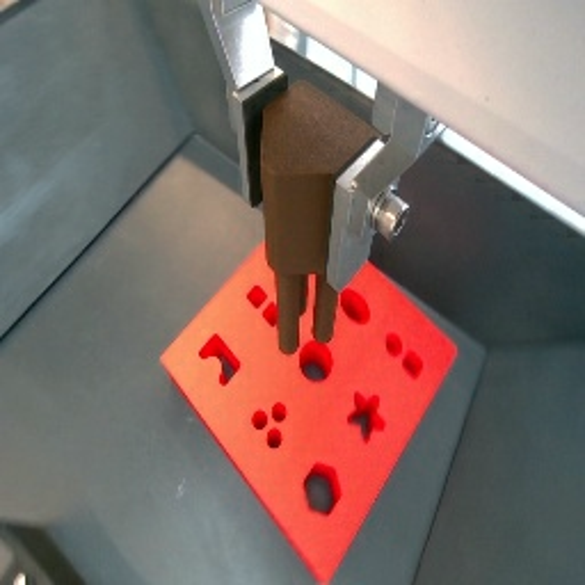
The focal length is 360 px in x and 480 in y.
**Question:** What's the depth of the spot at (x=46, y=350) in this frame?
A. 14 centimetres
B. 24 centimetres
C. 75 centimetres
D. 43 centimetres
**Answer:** D.

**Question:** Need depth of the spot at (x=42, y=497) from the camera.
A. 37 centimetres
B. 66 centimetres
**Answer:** A.

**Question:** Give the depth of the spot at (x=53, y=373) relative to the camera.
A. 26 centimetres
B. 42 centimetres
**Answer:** B.

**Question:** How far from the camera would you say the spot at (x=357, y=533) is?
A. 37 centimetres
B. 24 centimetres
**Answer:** A.

